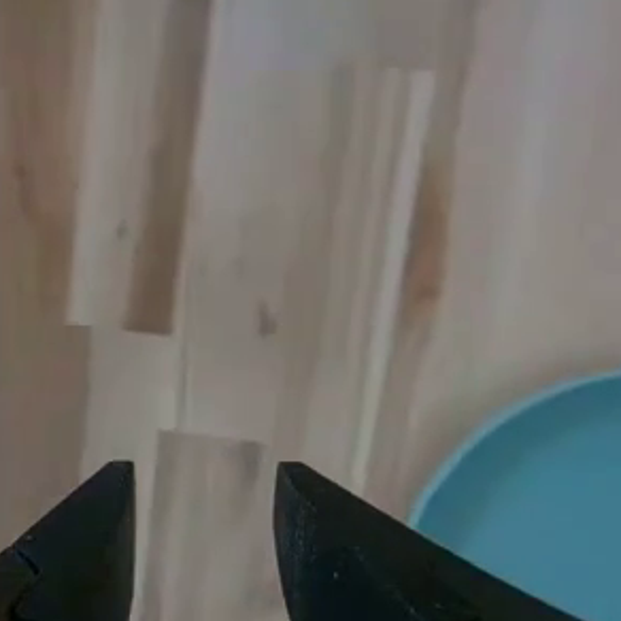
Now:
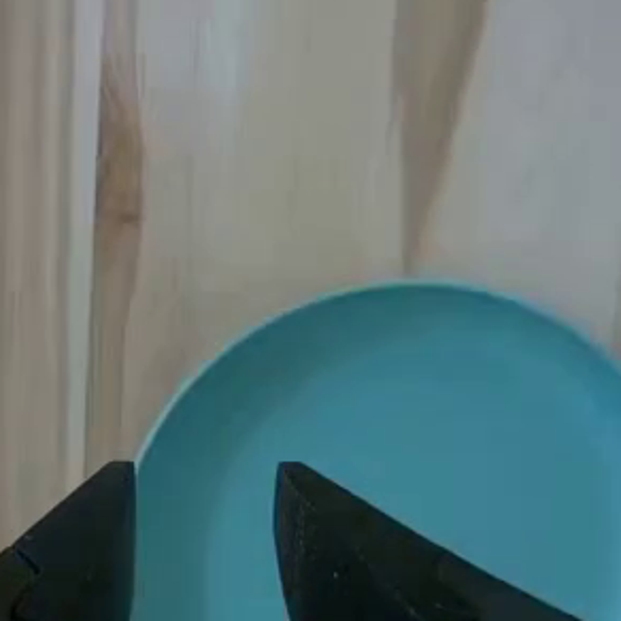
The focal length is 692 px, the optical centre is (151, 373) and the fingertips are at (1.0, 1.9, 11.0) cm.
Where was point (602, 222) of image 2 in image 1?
out of view
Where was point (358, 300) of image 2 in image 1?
out of view
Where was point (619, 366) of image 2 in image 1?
out of view
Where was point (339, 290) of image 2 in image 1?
[607, 373]
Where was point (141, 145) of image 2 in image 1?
[447, 232]
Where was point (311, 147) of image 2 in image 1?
[594, 241]
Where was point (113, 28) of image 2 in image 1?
[436, 132]
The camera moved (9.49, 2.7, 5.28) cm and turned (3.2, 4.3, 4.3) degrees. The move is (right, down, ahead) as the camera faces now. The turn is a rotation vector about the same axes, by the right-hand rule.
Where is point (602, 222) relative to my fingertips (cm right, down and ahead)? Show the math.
Match in image 1: out of view, so can't triangulate
Estimated depth ≈ 22.9 cm
Right of the camera ≈ 15.2 cm
Down from the camera ≈ -5.1 cm
Offset = (right, down, depth) − fingertips = (15.2, -5.1, 22.9) − (1.0, 1.9, 11.0) = (14.2, -7.0, 11.9) cm
Between the fingers? no
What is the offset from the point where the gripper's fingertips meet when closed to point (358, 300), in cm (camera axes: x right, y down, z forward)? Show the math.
Match in image 1: out of view, so can't triangulate
Estimated depth ≈ 22.3 cm
Right of the camera = (x − centre x) × depth ÷ focal length = (358 − 151) × 22.3 ÷ 692 = 6.7 cm
Down from the camera = (y − centre y) × depth ÷ focal length = (300 − 373) × 22.3 ÷ 692 = -2.4 cm
Offset = (right, down, depth) − fingertips = (6.7, -2.4, 22.3) − (1.0, 1.9, 11.0) = (5.7, -4.3, 11.3) cm
Between the fingers? no
